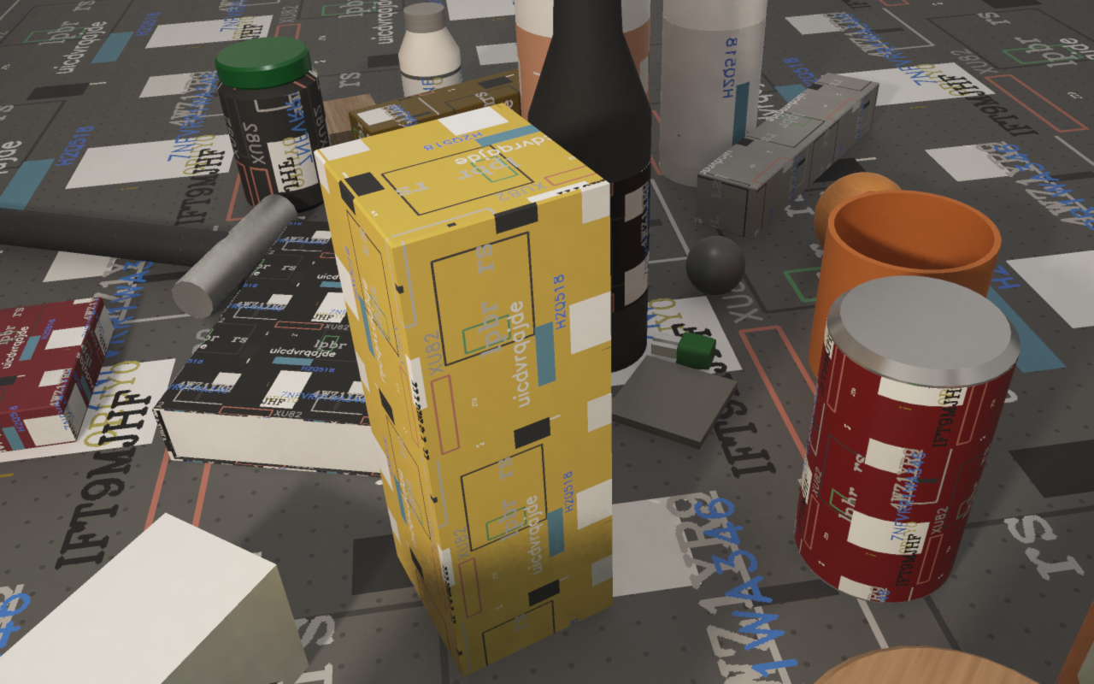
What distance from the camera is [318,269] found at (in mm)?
558

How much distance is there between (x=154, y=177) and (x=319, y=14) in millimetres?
383

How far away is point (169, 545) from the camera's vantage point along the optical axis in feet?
1.169

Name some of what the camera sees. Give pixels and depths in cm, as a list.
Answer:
- hammer (162, 246): 61.8 cm
- tile (673, 401): 49.4 cm

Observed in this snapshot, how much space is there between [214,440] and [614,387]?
0.205 metres

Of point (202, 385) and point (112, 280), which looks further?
point (112, 280)

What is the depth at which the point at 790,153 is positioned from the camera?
643mm

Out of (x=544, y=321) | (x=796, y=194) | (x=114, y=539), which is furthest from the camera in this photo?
(x=796, y=194)

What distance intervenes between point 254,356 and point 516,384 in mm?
233

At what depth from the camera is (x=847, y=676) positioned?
19.9 cm

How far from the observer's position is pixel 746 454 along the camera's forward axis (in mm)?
468

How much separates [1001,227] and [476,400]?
18.29 inches

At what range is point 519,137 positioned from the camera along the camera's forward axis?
309 millimetres

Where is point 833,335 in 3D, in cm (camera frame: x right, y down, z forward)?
(10.3, -0.2, 34.6)

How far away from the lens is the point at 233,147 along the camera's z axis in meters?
0.663

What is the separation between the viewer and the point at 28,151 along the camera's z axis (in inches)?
31.16

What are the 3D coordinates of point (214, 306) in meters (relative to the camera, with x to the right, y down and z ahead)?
(-0.200, -0.021, 0.577)

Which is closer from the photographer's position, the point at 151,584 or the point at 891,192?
the point at 151,584
